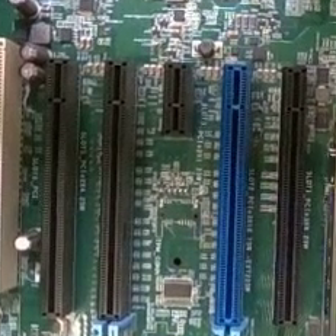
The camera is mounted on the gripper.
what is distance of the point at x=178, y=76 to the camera 20 cm
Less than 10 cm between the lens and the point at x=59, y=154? no
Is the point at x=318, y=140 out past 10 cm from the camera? yes
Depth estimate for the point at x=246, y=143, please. 20 cm
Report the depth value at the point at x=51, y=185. 21 cm
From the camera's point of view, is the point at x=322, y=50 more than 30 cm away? no
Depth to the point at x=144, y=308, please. 21 cm
